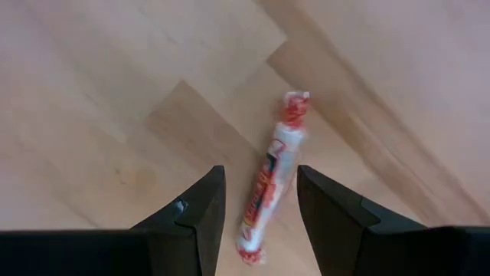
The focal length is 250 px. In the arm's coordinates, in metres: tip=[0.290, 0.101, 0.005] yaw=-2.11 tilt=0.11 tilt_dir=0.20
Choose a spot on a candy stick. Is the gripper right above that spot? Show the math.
Candy stick: pixel (269, 184)
Going straight down, the gripper lands at: (267, 172)
Offset right in the image: about 0.001 m
Offset up in the image: about -0.006 m
Image right, in the arm's axes = (cos(yaw), sin(yaw)) = (cos(-2.11), sin(-2.11)) = (-0.513, -0.858)
Image up, in the arm's axes = (-sin(yaw), cos(yaw)) = (0.858, -0.513)
Move = offset right * image right + offset up * image up = 0.001 * (-0.513, -0.858) + (-0.006) * (0.858, -0.513) = (-0.006, 0.002) m
Target = tip + move = (0.290, 0.101) + (-0.006, 0.002) = (0.284, 0.103) m
Distance to move = sqrt((-0.006)^2 + 0.002^2) = 0.006 m
Lined up (within 0.02 m)? 0.006 < 0.02, so yes
